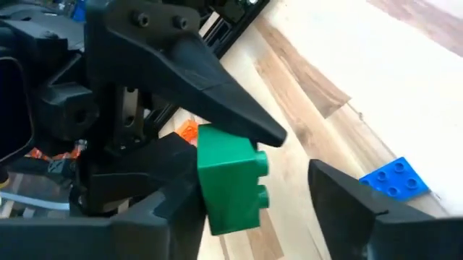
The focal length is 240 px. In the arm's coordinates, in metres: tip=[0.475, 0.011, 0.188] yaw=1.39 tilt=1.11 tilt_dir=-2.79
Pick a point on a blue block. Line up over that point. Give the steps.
Blue block: at (394, 180)
Going straight down, the gripper lands at: (258, 172)
Error right in the image ≈ 0.021 m
Error up in the image ≈ 0.028 m (measured parallel to the ground, though from here the point appears below the landing spot)
Image right, in the arm's axes = (cos(yaw), sin(yaw)) = (cos(1.39), sin(1.39)) = (0.180, 0.984)
Image up, in the arm's axes = (-sin(yaw), cos(yaw)) = (-0.984, 0.180)
Move = error right × image right + error up × image up = 0.021 × (0.180, 0.984) + 0.028 × (-0.984, 0.180) = (-0.024, 0.026) m
New position = tip + move = (0.475, 0.011) + (-0.024, 0.026) = (0.451, 0.037) m
Distance to move = √((-0.024)² + 0.026²) = 0.035 m
Lined up before moving (within 0.02 m)? 0.035 ≥ 0.02, so no
